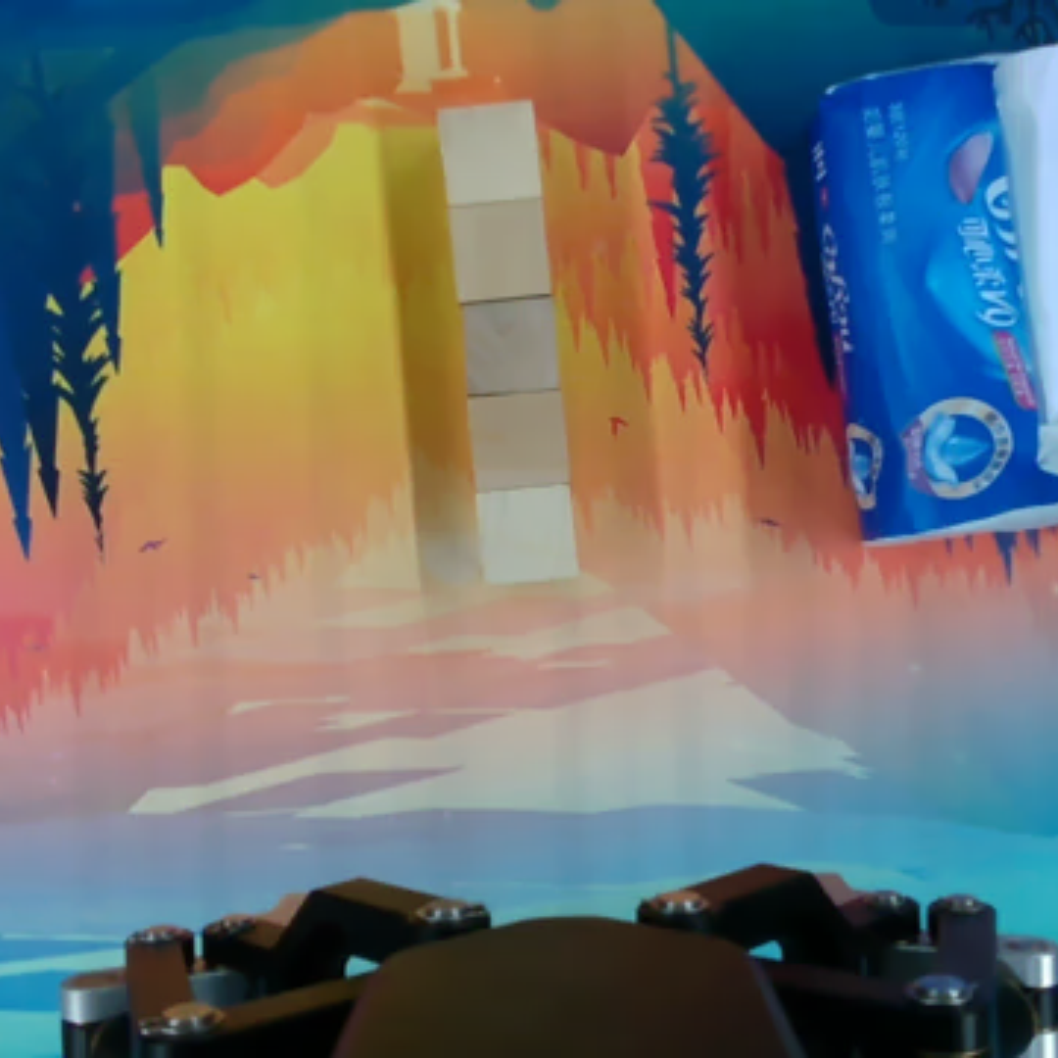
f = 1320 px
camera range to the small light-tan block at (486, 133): 0.409 m
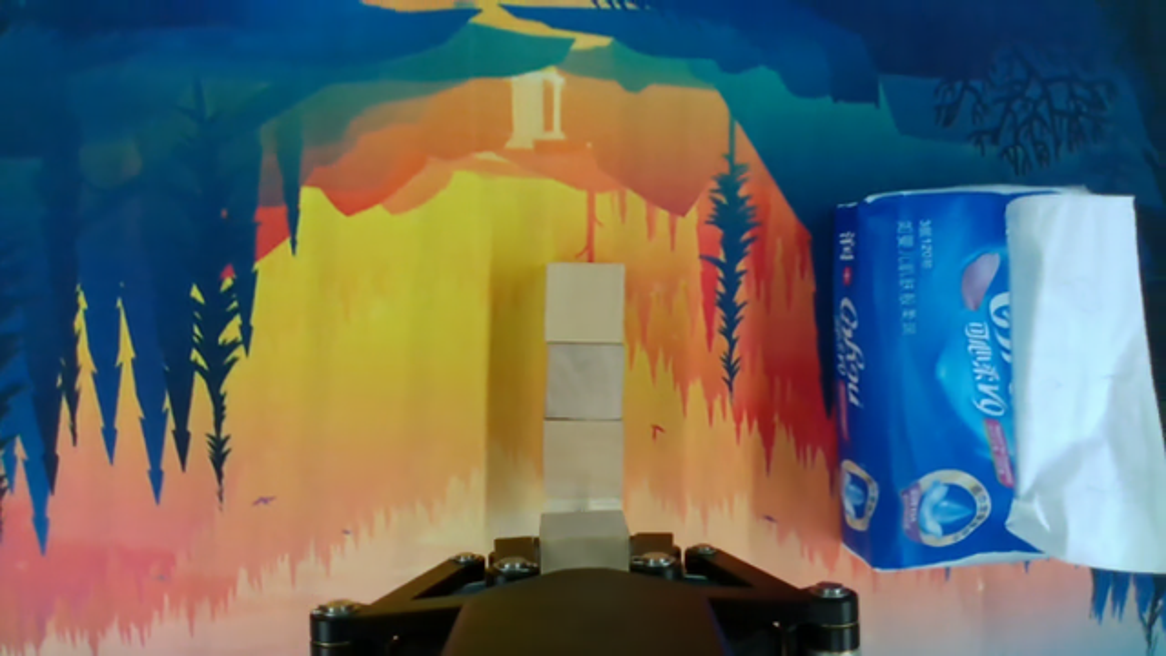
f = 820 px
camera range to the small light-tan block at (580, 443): 0.305 m
